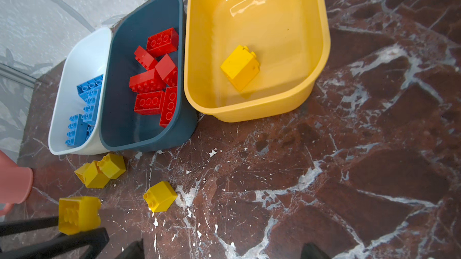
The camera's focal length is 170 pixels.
If the gripper moves left in the camera's view, relative to the lone yellow lego at (x=160, y=196) is it heading toward it or away from it? toward it
Which side edge, left or right, would the lone yellow lego at (x=160, y=196) leave the frame through if it took the longest horizontal path out? right
If the single yellow square lego at (x=239, y=66) were nudged slightly to the right in the image, would the gap between it and the red legos at (x=153, y=81) in the photo shrink? no
If the blue legos at (x=89, y=101) were slid straight up to the top edge of the photo, would it still be in the left half? yes
After turning this image 90 degrees to the right, is the red legos at (x=153, y=81) in the top or bottom half? top
